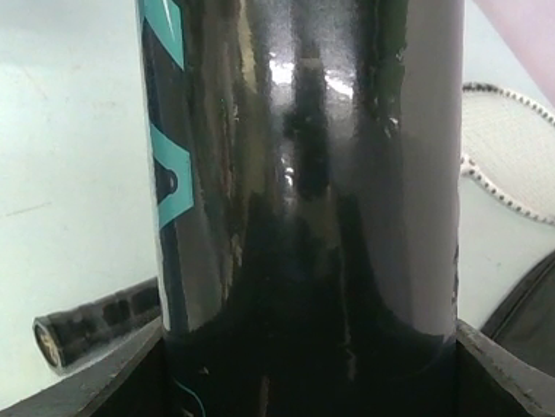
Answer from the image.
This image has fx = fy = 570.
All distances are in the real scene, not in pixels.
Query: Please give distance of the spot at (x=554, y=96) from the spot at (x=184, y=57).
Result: about 77.2 cm
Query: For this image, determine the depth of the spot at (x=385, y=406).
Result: about 10.2 cm
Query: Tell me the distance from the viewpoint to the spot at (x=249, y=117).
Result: about 9.4 cm
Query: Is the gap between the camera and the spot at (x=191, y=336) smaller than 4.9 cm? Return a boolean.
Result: false
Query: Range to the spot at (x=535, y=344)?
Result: about 41.9 cm
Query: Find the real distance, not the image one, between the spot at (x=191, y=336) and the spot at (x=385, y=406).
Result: about 3.9 cm
